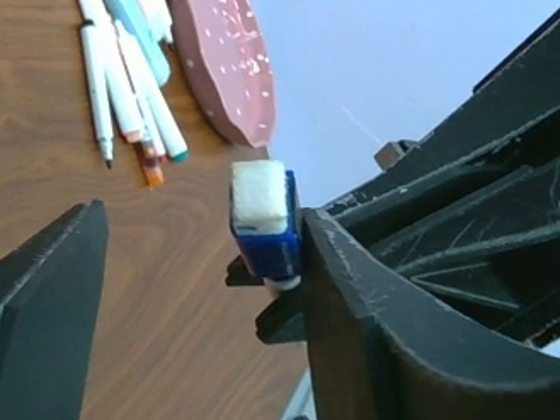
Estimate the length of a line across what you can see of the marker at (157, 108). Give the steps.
Actual span: about 9.8 cm
Edge pixels: (119, 27), (181, 160)
Span in pixels = sqrt((181 - 119)^2 + (160 - 27)^2) = 147 px
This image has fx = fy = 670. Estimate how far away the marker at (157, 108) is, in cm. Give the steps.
Distance from the camera = focal length * actual span / span in pixels = 670 * 9.8 / 147 = 44.7 cm
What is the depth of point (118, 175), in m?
0.383
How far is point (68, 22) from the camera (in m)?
0.378
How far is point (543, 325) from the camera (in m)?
0.183
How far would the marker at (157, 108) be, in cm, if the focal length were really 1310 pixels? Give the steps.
Distance from the camera = focal length * actual span / span in pixels = 1310 * 9.8 / 147 = 87.3 cm
